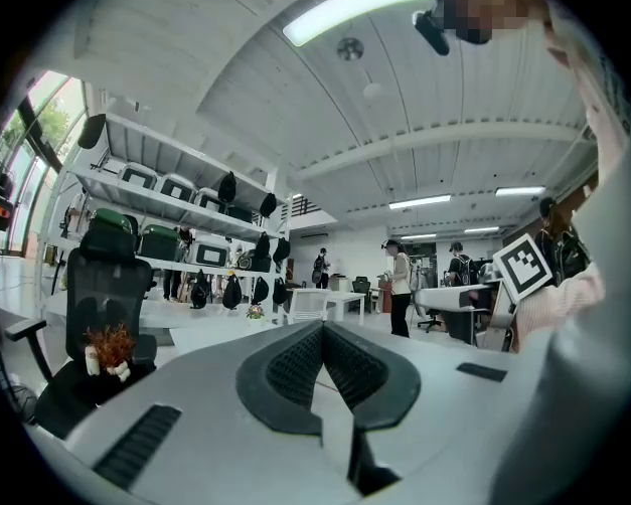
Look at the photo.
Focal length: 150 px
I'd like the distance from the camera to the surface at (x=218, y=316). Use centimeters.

about 109.0 cm

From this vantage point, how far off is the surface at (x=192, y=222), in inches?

about 50.1 in

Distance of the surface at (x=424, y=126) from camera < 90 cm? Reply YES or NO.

NO

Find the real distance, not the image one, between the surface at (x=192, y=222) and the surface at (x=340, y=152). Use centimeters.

about 223.6 cm

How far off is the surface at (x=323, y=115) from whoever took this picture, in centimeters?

about 148.2 cm

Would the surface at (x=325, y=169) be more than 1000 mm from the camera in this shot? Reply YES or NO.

YES

